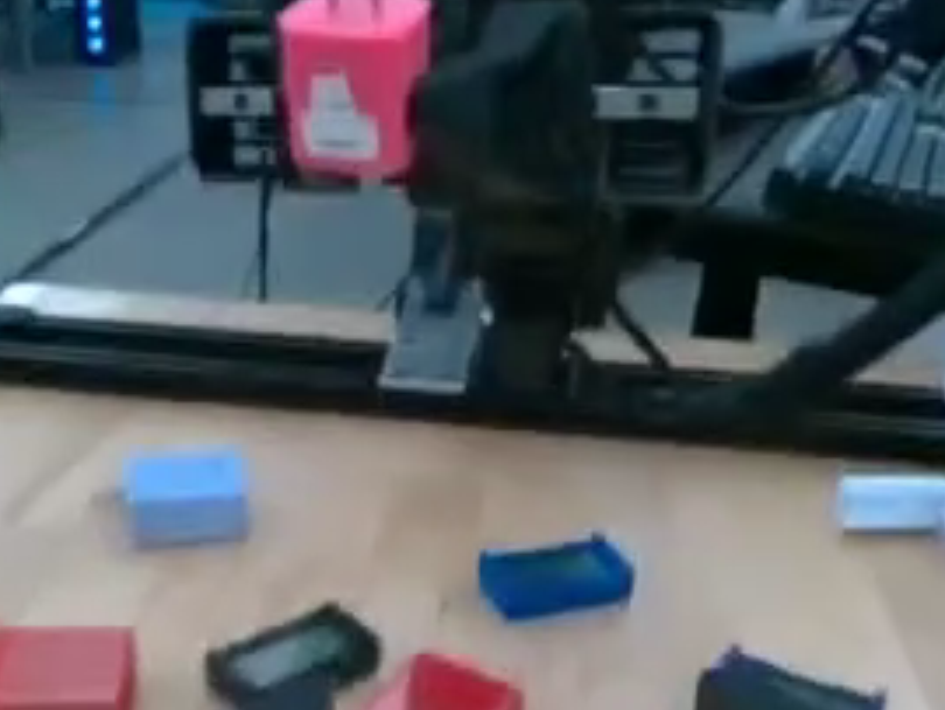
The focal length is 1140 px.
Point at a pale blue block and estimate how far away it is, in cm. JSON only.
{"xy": [180, 484], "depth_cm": 54.0}
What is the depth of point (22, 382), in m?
0.688
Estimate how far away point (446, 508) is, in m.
0.579
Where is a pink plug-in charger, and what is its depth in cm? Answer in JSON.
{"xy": [351, 29], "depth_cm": 28.5}
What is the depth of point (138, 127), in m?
5.045
